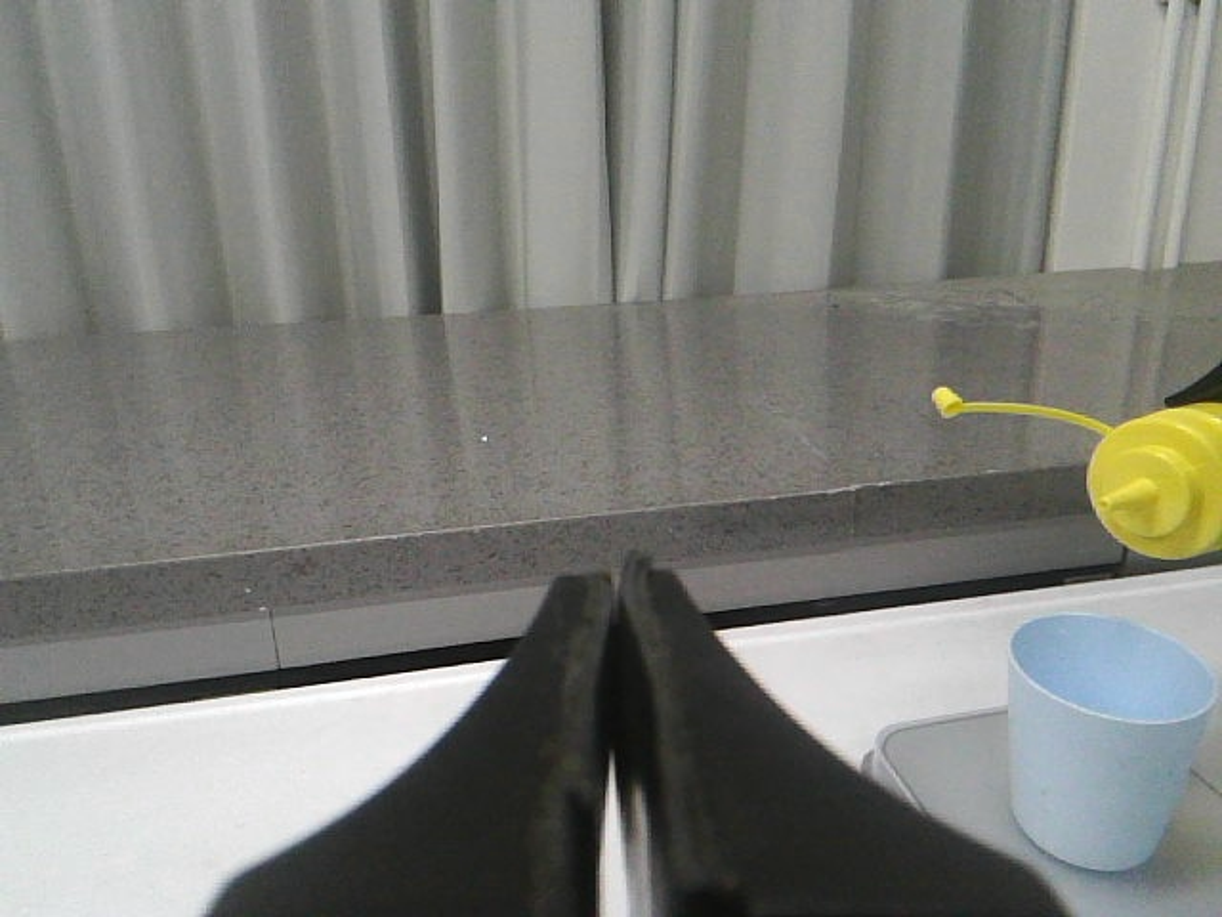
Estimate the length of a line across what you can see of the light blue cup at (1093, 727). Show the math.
Physical size ~ 9.9 cm
Edge pixels: (1050, 852), (1130, 623)
Size in pixels = sqrt((1130 - 1050)**2 + (852 - 623)**2) = 243 px
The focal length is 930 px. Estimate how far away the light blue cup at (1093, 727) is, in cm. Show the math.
Distance from the camera = focal length * physical size / size in pixels = 930 * 9.9 / 243 = 37.9 cm
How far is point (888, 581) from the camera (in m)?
0.649
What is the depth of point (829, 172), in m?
1.190
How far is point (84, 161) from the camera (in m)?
1.048
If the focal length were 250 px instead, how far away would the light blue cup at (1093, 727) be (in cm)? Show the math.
Distance from the camera = focal length * physical size / size in pixels = 250 * 9.9 / 243 = 10.2 cm
